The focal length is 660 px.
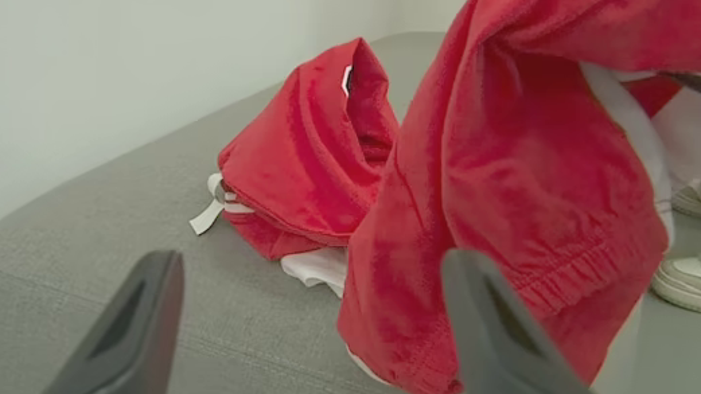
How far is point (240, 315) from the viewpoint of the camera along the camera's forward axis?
17.43 inches

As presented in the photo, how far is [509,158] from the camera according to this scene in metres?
0.22

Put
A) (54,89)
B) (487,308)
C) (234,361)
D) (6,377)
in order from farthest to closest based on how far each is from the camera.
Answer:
1. (54,89)
2. (6,377)
3. (234,361)
4. (487,308)

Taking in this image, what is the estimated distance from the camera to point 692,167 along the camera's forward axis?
239 mm

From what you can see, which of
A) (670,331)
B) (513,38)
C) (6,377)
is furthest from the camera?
(670,331)

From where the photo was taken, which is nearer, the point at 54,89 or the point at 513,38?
the point at 513,38

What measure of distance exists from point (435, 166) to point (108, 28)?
602mm

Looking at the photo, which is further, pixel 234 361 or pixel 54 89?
pixel 54 89

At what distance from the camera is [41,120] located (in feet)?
2.17

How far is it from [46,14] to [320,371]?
0.47 meters

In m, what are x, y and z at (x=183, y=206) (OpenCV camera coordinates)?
(-0.139, 0.008, 0.549)

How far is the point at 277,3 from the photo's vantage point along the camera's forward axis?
3.274ft

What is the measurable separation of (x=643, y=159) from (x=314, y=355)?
0.25 meters

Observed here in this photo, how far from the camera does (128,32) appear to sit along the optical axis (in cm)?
73.8

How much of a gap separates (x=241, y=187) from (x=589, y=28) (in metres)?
0.32

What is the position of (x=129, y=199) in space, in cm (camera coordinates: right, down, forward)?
(-19.1, 0.3, 56.7)

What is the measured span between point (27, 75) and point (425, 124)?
1.804 feet

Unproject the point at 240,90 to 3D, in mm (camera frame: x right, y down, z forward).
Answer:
(-161, -157, 965)

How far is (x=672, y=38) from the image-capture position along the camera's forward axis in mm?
192

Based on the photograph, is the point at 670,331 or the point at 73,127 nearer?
the point at 73,127

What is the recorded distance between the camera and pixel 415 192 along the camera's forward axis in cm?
22.2

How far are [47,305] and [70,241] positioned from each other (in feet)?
0.18

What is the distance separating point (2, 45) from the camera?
599mm
